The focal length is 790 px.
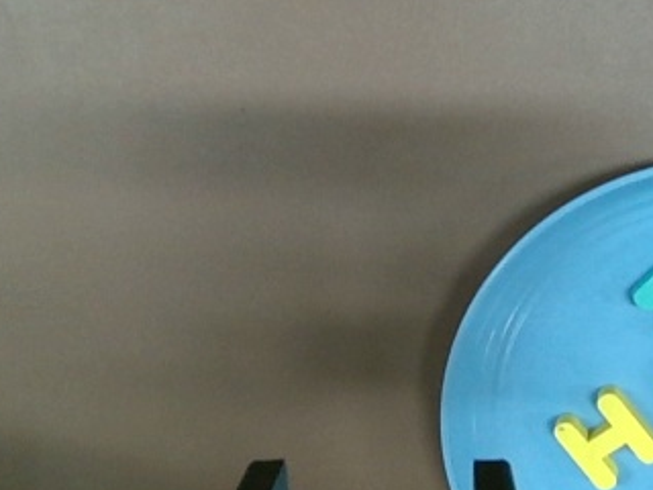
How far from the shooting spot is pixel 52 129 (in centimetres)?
34.3

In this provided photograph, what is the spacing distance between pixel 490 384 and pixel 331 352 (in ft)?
0.221

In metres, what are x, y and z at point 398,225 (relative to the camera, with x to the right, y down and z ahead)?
(0.028, -0.008, 0.305)

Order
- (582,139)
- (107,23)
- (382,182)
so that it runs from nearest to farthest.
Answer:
(582,139) → (382,182) → (107,23)

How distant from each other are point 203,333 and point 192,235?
42 millimetres

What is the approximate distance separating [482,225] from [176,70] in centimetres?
13.5

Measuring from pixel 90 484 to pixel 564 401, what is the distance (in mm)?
217

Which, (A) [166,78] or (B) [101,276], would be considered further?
(B) [101,276]

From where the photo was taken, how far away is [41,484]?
38.4 centimetres

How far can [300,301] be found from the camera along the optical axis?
12.76 inches

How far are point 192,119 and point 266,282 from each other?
0.072 meters

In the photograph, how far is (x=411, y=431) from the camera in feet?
1.054

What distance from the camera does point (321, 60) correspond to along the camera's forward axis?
0.986ft

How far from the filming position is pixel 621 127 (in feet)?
0.890

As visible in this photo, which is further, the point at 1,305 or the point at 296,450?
the point at 1,305

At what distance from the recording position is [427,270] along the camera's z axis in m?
0.305

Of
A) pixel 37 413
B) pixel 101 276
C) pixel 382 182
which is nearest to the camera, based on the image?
pixel 382 182

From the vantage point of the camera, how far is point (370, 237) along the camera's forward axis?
309 millimetres

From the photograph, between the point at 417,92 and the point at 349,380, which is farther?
the point at 349,380

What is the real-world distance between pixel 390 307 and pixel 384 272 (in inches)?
0.56

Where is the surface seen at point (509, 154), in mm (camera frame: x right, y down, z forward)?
(68, -34, 286)

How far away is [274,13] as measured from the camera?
30.2 cm

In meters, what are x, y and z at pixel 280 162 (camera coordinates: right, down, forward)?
(-0.017, -0.033, 0.314)
